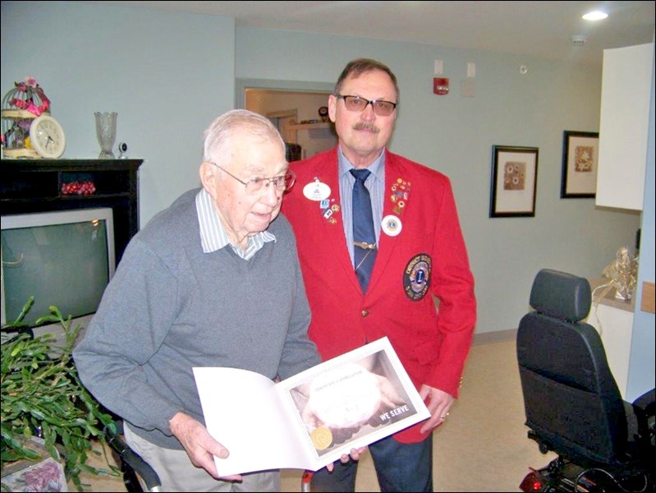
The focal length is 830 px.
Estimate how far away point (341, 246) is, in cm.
202.0
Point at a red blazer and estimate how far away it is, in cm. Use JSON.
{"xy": [392, 273], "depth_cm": 200.9}
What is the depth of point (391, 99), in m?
1.99
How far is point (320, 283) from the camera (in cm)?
202.3
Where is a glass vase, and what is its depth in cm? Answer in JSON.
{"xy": [106, 133], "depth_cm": 374.3}
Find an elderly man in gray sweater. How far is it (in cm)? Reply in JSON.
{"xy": [202, 307], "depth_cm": 171.0}
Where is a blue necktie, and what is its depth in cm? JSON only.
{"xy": [362, 228], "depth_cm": 206.0}
